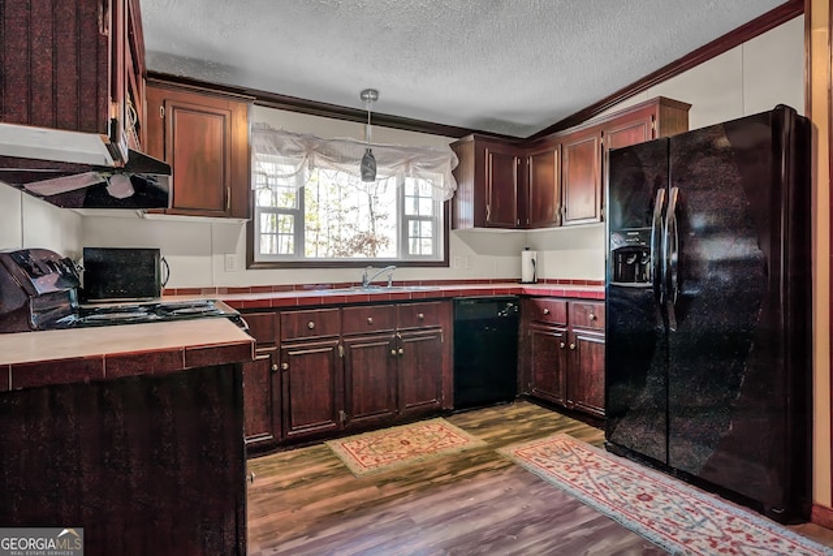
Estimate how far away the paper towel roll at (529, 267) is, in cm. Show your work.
Edges: (529, 248), (528, 283)
Actual size ~ 32.2 cm
Apparent size = sqrt((529 - 528)**2 + (283 - 248)**2) = 35 px
Focal length ~ 470 px
Depth = focal length * actual size / apparent size = 470 * 32.2 / 35 = 432.4 cm
